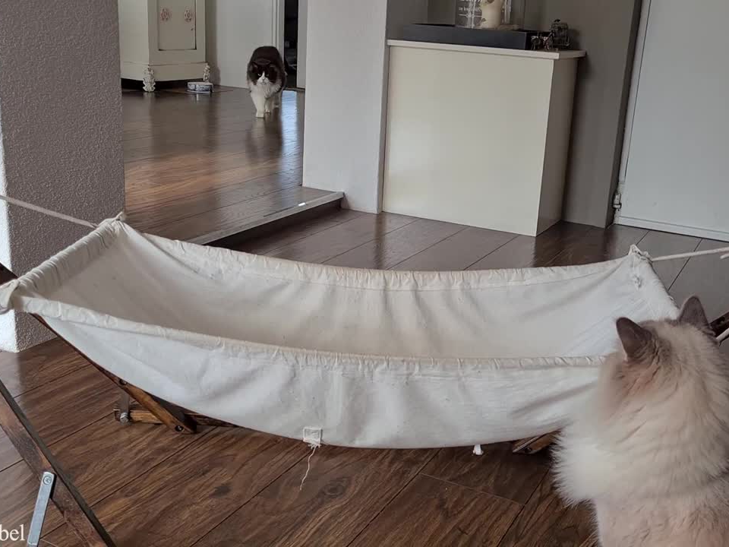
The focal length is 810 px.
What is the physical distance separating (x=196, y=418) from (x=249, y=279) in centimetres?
33

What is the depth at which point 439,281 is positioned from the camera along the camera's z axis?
5.92ft

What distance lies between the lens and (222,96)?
6.62 m

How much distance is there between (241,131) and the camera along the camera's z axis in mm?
5050

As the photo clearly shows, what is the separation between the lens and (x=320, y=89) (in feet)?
12.0

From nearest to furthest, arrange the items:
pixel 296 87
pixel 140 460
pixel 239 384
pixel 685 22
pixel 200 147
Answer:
pixel 239 384, pixel 140 460, pixel 685 22, pixel 200 147, pixel 296 87

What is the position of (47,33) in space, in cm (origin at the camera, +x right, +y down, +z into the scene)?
(-79, -60, 207)

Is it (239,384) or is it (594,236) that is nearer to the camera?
(239,384)

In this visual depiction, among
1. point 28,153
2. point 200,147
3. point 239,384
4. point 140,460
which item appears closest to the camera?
point 239,384

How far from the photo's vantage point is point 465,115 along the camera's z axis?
11.2ft

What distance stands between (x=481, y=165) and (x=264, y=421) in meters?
2.24

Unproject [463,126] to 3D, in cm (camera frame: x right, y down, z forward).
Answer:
(42, -63, 343)

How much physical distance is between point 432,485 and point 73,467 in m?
0.73

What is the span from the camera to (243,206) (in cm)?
337

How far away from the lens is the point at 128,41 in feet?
21.6

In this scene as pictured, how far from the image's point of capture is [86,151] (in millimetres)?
2260

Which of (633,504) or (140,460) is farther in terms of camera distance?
(140,460)

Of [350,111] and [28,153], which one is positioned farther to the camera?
[350,111]

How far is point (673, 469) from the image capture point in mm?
1067

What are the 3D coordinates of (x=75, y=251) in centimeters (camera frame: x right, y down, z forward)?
(-56, -4, 159)

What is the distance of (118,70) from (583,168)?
6.98 feet

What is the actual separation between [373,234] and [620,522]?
2.29 metres

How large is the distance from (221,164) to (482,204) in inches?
54.9
